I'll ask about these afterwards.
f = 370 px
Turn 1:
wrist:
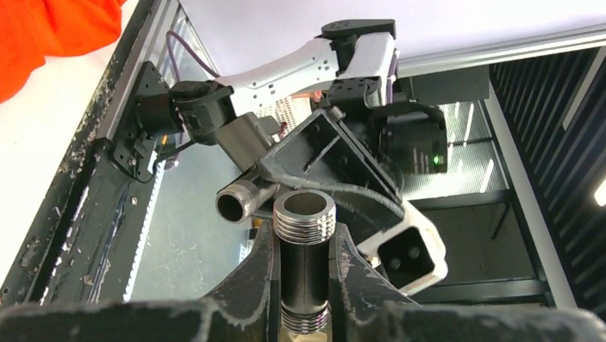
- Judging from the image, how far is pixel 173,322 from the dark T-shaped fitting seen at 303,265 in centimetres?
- 6.2 cm
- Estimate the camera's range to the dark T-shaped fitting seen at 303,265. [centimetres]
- 9.3 cm
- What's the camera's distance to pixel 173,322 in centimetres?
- 3.3 cm
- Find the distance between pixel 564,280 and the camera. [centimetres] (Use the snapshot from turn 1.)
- 360.9 cm
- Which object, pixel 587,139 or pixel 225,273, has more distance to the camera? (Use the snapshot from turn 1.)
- Pixel 587,139
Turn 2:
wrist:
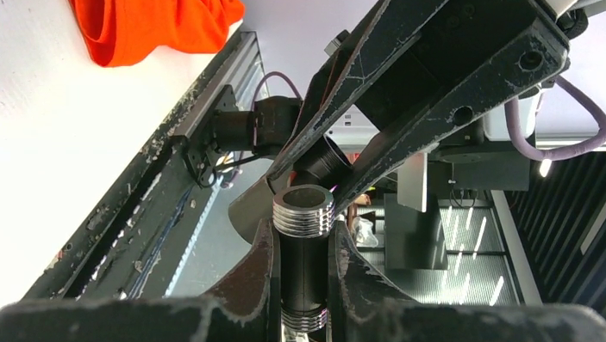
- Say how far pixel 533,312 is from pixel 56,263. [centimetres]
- 36.0 cm
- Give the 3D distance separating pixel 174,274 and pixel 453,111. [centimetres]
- 41.8 cm
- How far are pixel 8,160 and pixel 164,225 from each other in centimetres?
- 20.3 cm
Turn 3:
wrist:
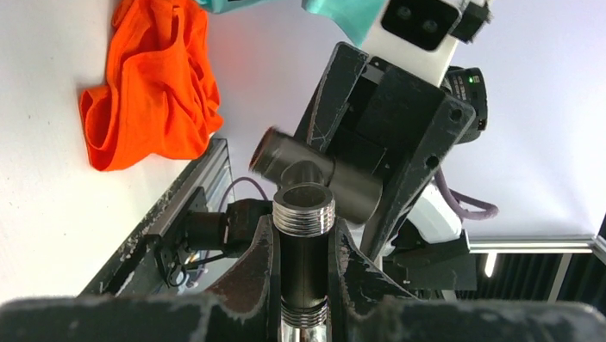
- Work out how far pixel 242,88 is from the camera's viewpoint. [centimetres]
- 81.3 cm
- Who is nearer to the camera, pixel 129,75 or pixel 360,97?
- Pixel 360,97
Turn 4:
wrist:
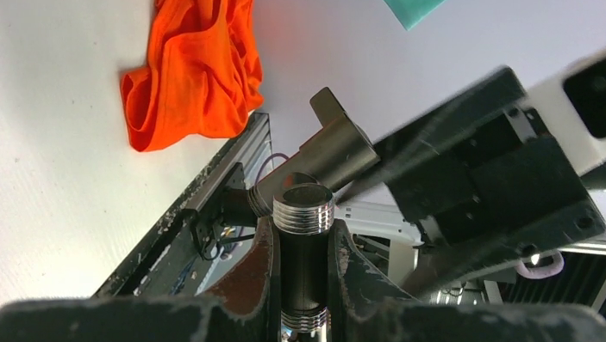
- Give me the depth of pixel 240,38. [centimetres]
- 60.7 cm
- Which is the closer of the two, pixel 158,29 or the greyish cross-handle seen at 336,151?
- The greyish cross-handle seen at 336,151
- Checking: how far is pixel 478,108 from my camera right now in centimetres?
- 20.2 cm
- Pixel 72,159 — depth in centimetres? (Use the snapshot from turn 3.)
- 35.4 cm
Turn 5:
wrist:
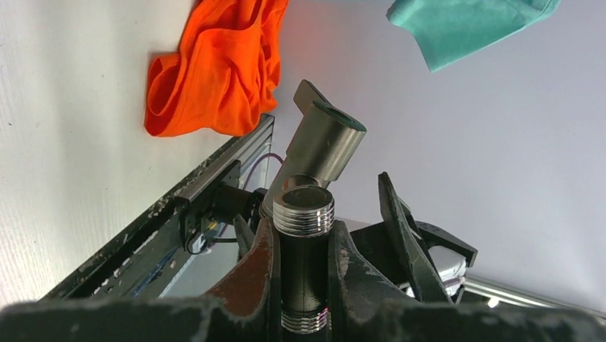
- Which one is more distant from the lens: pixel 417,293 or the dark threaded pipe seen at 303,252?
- Pixel 417,293
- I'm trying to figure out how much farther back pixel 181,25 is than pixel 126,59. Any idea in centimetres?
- 7.0 cm
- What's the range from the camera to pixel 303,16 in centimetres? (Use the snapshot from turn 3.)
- 74.1 cm
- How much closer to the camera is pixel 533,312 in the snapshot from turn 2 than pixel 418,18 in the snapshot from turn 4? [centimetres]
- 49.3 cm
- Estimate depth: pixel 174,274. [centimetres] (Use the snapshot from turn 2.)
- 47.3 cm
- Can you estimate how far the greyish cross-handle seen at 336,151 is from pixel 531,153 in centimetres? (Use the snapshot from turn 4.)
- 10.8 cm
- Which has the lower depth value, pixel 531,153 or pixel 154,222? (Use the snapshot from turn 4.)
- Pixel 531,153
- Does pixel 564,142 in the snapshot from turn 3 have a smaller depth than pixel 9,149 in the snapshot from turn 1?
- No
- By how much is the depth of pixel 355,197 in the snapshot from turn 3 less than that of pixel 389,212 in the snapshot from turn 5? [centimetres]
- 4.0 cm
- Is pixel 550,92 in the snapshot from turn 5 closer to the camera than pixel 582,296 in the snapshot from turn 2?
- Yes
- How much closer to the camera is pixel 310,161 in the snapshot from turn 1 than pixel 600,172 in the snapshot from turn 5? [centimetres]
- 49.1 cm
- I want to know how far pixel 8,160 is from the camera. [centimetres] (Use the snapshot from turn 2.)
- 26.9 cm
